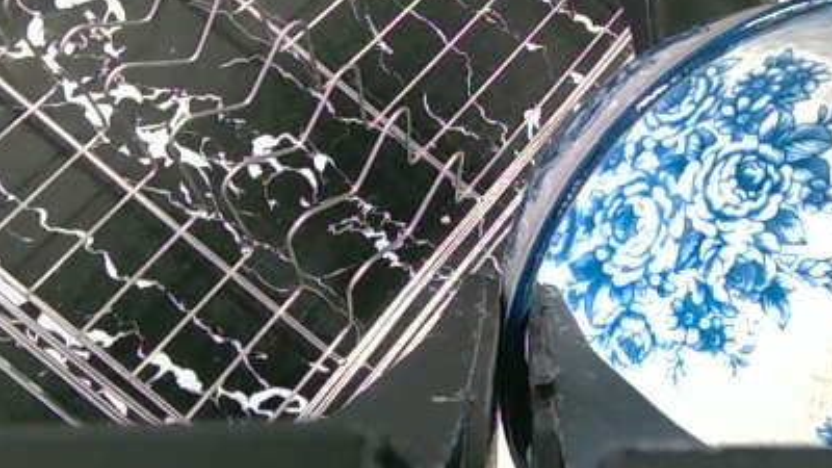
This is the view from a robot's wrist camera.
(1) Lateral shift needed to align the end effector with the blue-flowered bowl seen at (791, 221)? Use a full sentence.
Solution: Relative to the jaws, the side-to-side position of the blue-flowered bowl is 59 millimeters right.
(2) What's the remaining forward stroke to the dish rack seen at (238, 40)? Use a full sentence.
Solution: The dish rack lies ahead of the gripper tips, along the gripper axis, by 267 millimeters.
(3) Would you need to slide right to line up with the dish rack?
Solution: no
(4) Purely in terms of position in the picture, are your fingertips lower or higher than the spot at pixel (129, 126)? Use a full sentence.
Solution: The fingertips are lower in the picture.
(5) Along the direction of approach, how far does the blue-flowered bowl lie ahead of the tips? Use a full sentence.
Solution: To be level with the blue-flowered bowl, the gripper must still advance 29 millimeters.
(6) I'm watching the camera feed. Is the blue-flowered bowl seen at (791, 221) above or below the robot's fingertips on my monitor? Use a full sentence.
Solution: In the image, the blue-flowered bowl seen at (791, 221) is above the robot's fingertips.
